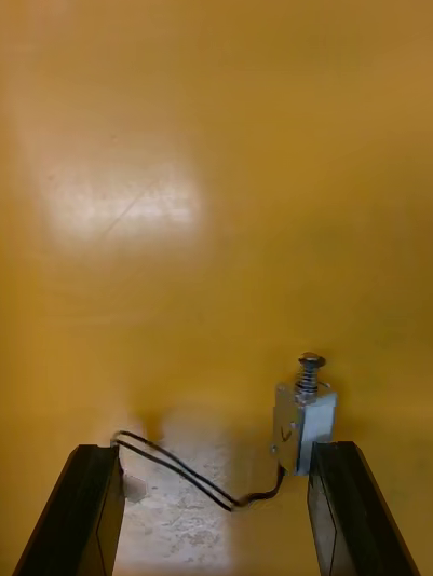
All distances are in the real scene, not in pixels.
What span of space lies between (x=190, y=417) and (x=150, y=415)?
0.01m

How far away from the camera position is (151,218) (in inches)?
4.30

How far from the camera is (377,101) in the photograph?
9.7cm

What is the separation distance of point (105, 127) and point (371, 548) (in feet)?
0.35

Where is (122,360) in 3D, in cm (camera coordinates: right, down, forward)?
(-2.6, 2.0, 11.8)

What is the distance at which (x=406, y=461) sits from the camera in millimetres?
113

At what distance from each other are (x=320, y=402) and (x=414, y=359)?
2.7 cm

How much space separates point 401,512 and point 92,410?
0.290 feet

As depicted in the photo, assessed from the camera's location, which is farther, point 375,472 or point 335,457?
point 375,472

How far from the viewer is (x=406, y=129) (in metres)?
0.10

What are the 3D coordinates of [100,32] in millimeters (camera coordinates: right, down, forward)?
(-29, -64, 101)

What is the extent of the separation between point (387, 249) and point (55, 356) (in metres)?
0.09

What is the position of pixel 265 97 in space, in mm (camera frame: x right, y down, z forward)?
(12, -46, 100)

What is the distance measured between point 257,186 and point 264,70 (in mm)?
28

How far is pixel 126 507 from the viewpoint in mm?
127

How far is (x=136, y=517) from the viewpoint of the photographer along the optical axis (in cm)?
12.7

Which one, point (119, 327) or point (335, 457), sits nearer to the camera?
point (335, 457)

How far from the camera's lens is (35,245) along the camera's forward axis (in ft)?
0.38

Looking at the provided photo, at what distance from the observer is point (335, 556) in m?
0.08

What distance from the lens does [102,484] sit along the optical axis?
9.0 centimetres

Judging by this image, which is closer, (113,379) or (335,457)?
(335,457)
